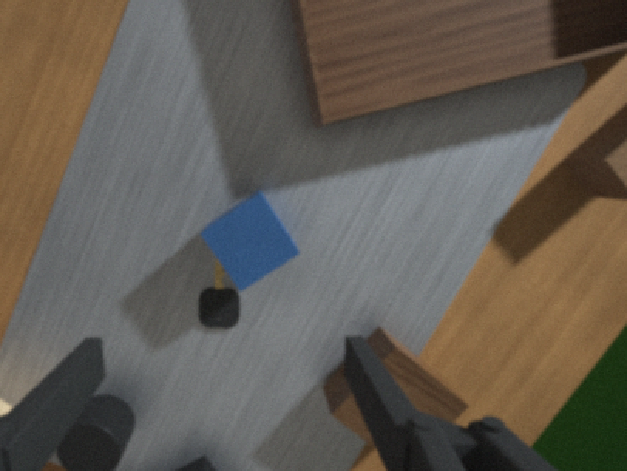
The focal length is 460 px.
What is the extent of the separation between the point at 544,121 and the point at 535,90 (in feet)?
0.061

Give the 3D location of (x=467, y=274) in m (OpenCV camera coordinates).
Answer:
(0.095, 0.026, 0.303)

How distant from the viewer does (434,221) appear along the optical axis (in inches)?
11.62

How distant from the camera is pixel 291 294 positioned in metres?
0.290

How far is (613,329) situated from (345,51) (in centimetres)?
24.8

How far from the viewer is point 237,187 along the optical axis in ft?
0.906

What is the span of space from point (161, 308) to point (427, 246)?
0.566 ft

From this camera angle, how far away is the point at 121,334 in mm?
279

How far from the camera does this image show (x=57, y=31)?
252mm

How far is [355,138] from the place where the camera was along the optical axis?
28.1 centimetres

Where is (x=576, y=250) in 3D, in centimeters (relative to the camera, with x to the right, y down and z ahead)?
(16.2, 1.2, 31.1)

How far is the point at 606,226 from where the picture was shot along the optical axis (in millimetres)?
311

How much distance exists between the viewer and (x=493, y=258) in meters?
0.305
